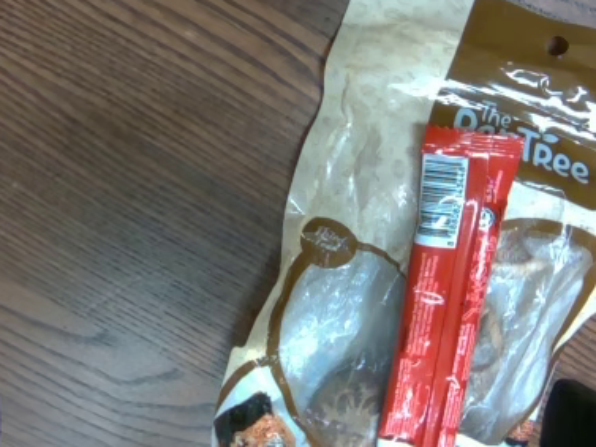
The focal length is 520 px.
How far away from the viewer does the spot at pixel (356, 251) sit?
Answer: Estimated at 21 cm.
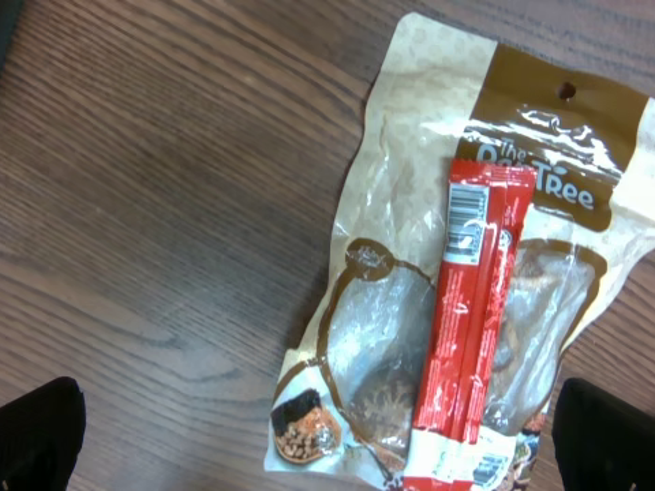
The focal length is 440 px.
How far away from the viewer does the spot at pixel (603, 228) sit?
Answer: Estimated at 19 cm.
